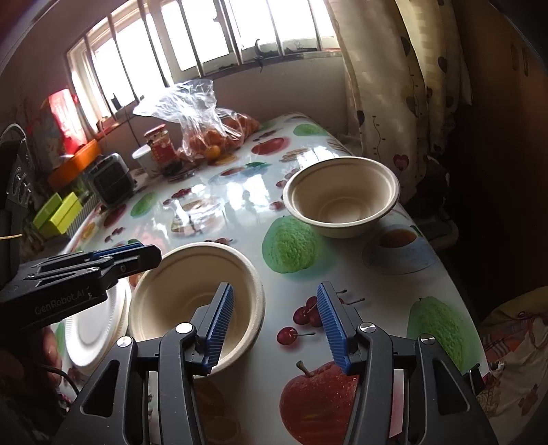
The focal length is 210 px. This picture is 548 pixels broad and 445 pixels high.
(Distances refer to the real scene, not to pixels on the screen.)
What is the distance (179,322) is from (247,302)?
0.09m

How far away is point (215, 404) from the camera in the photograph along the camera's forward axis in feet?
0.45

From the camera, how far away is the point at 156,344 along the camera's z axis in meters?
0.07

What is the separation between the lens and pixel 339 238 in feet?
0.71

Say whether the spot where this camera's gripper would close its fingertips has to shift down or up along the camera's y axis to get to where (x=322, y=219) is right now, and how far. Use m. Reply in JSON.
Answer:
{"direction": "up", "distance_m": 0.053}

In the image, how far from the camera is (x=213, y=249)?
19.9 centimetres

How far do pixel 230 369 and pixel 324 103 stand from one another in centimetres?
77.9

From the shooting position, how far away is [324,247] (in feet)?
0.76

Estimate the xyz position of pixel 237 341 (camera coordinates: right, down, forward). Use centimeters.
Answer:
(-3.3, 10.1, 17.5)

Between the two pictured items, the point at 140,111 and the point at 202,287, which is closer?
the point at 202,287

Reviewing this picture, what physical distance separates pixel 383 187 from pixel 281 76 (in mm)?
593

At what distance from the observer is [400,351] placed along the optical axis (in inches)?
2.53

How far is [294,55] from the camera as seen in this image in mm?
521

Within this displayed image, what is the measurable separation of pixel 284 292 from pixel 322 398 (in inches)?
4.44

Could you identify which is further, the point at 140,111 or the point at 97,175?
the point at 140,111

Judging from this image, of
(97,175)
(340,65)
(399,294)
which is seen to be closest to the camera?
(399,294)

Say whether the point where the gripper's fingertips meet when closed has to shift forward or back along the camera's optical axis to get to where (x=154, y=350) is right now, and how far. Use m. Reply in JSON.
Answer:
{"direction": "back", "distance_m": 0.064}

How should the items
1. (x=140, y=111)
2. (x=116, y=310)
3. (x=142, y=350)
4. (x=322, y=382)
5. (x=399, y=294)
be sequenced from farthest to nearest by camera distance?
(x=140, y=111)
(x=116, y=310)
(x=399, y=294)
(x=322, y=382)
(x=142, y=350)

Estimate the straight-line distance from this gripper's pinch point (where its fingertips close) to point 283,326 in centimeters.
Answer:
7.5

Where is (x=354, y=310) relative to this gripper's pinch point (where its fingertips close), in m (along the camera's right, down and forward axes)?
(0.037, 0.000, -0.041)

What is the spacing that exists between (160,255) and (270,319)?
11.6cm

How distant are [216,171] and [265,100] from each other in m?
0.37

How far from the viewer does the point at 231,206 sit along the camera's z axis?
33.3 centimetres

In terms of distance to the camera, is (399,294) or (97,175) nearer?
(399,294)

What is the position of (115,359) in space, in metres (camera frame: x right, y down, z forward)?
(-0.058, 0.047, 0.051)

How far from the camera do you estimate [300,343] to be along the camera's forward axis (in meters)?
0.17

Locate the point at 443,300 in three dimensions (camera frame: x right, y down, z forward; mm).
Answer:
(166, 66, 148)
